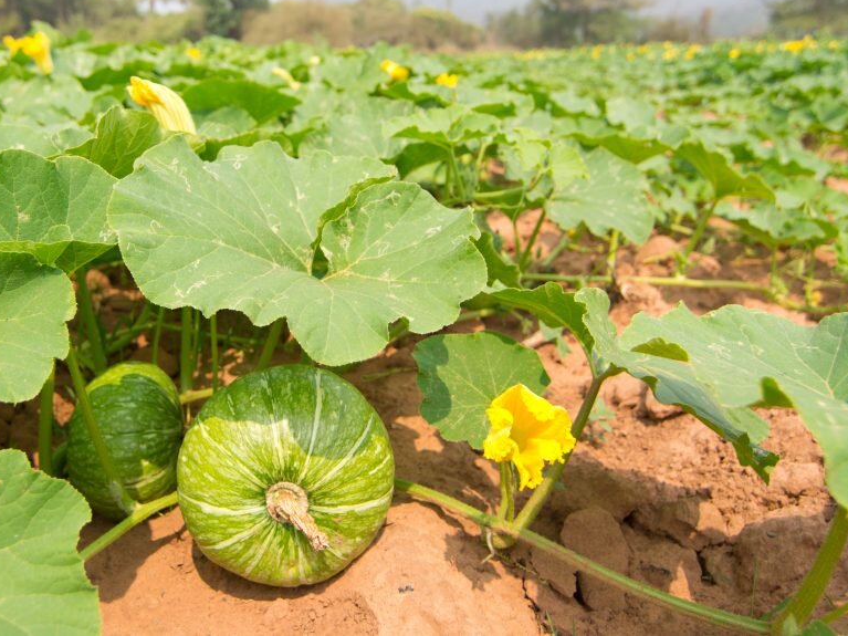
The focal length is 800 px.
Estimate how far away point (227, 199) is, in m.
0.654
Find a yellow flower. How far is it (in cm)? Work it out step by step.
Position in the image: (526, 434)
Endpoints: (505, 392), (541, 482)
Apparent size = sqrt((541 - 505)^2 + (482 - 392)^2) = 97 px
Physical size: about 6.9 cm
Distance from the camera = focal length * physical size / apparent size = 800 * 6.9 / 97 = 56.9 cm
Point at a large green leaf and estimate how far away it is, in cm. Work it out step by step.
Position in the image: (279, 236)
Endpoints: (108, 208), (482, 283)
Apparent size = sqrt((482 - 108)^2 + (283 - 208)^2) = 381 px
Physical size: about 30.0 cm
Distance from the camera = focal length * physical size / apparent size = 800 * 30.0 / 381 = 63.0 cm
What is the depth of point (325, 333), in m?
0.564
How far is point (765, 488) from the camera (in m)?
0.742
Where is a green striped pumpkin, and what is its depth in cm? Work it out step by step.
Position in the image: (286, 477)
Endpoints: (230, 570), (343, 379)
Apparent size = sqrt((343 - 230)^2 + (570 - 379)^2) = 222 px
Physical size: about 17.3 cm
Distance from the camera = focal length * physical size / apparent size = 800 * 17.3 / 222 = 62.3 cm
